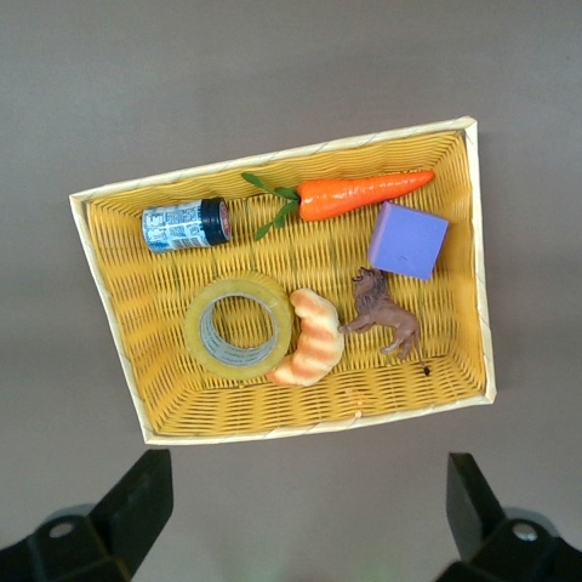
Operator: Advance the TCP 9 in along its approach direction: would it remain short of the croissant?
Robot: yes
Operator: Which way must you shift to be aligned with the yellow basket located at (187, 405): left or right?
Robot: left
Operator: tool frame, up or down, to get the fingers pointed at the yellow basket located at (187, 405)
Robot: down
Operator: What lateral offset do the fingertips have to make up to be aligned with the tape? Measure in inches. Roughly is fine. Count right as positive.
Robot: -4
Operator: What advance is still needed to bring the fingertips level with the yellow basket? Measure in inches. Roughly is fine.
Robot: 15
